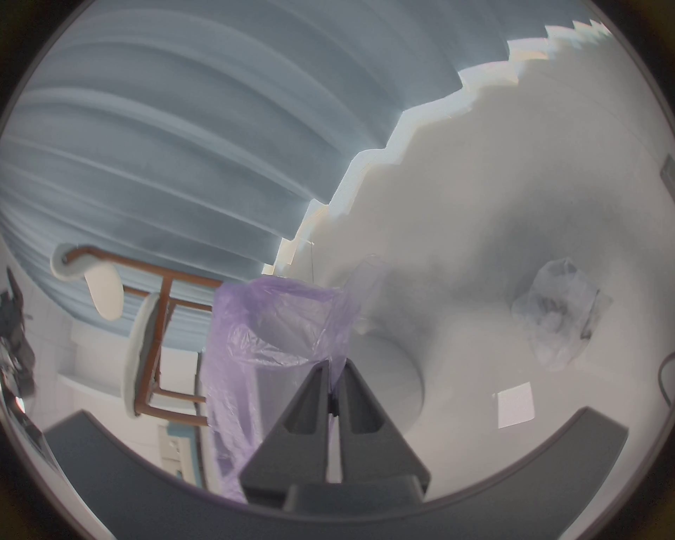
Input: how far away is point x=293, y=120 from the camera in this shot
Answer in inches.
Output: 14.4
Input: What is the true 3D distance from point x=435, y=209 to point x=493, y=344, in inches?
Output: 9.0
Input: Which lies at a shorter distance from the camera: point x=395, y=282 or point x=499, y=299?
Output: point x=499, y=299
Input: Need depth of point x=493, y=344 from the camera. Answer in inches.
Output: 6.7
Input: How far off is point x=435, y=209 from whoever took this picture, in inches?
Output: 11.3
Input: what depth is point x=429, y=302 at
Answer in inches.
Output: 10.2
